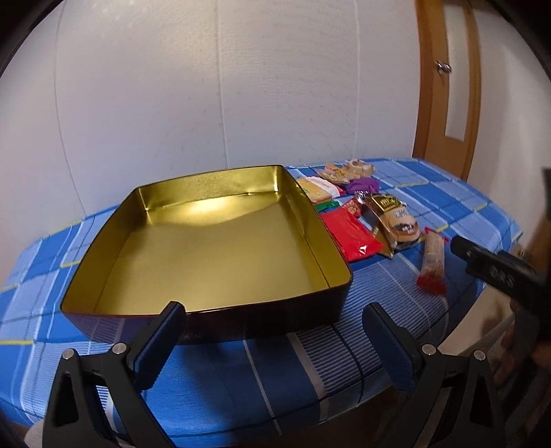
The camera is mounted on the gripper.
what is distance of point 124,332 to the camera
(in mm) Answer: Around 136 mm
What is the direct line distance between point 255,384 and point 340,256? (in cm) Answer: Around 12.6 cm
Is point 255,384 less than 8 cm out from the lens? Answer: No
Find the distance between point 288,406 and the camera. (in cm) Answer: Around 11.8 cm
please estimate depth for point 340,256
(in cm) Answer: Around 17.3 cm
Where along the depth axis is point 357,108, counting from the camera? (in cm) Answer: Around 50.7 cm
